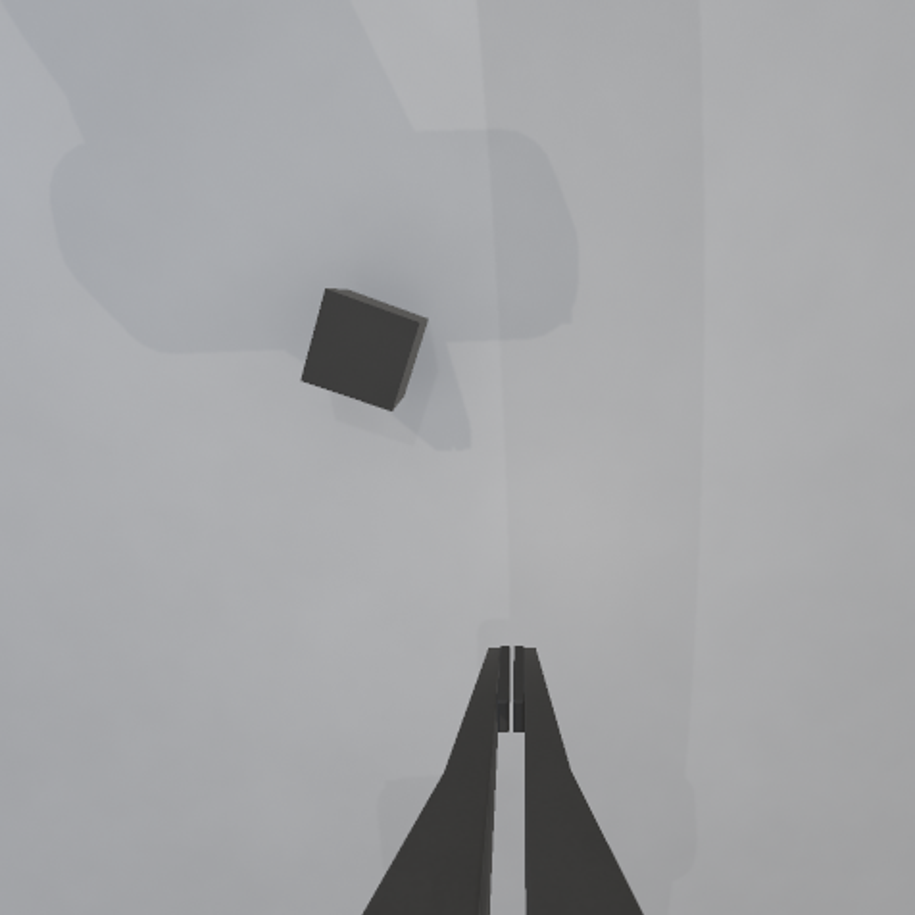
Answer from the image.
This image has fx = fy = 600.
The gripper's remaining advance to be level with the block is 50 millimetres.
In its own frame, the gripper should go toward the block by 44 millimetres left and 71 millimetres up.
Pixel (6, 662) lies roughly 211 millimetres from the fingertips.
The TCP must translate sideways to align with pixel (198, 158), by 98 millimetres left.
